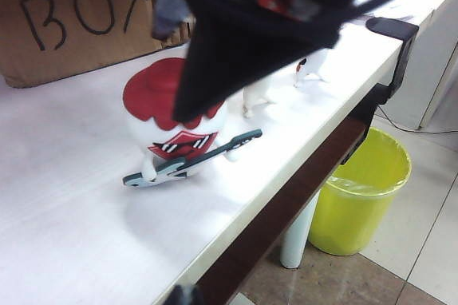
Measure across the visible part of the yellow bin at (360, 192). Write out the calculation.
Physical size ≈ 34.2 cm
Edge pixels: (323, 251), (394, 137)
Apparent size = √((394 − 323)² + (251 − 137)²) = 134 px
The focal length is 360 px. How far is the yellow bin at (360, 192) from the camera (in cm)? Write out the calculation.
Depth = focal length × physical size ÷ apparent size = 360 × 34.2 ÷ 134 = 91.9 cm
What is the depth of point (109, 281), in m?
0.196
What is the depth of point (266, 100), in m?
0.309
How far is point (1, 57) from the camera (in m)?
0.311
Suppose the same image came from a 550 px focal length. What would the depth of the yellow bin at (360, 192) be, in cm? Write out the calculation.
Depth = focal length × physical size ÷ apparent size = 550 × 34.2 ÷ 134 = 140.4 cm
